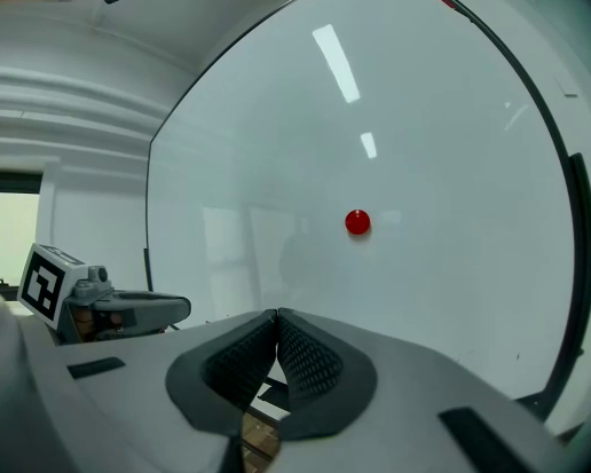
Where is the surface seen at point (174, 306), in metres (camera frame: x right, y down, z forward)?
(-0.121, 0.074, 0.147)

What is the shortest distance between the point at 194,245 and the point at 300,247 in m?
0.306

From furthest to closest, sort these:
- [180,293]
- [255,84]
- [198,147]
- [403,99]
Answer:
1. [180,293]
2. [198,147]
3. [255,84]
4. [403,99]

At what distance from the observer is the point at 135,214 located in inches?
38.86

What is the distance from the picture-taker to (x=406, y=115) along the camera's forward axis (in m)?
0.164

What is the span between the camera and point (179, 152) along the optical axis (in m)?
0.451

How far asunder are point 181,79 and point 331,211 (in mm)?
2129

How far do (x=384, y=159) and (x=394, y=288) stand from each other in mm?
150

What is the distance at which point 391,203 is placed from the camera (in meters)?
0.185

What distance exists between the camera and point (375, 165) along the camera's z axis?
0.190 meters

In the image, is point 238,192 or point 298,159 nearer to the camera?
point 298,159

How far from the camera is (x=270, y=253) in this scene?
273 mm

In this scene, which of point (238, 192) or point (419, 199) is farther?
point (238, 192)

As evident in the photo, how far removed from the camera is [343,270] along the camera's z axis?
0.217 m

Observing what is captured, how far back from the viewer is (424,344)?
0.543 ft

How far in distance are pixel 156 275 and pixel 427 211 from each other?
2.811ft

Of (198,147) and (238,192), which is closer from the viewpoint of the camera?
(238,192)

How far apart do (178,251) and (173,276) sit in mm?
101

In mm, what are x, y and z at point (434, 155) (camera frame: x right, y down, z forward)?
(158, -87, 155)

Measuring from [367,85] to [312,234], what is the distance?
22.4cm

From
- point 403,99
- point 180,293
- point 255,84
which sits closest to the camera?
point 403,99

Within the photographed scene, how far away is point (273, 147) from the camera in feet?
0.862

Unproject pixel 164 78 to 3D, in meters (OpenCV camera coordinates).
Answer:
(-1.195, -1.458, 0.958)
